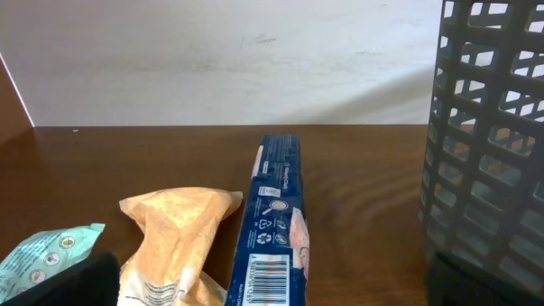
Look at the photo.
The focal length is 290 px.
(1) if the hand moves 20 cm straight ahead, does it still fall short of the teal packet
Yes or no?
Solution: No
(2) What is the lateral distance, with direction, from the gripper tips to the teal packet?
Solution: Left 22.2 cm
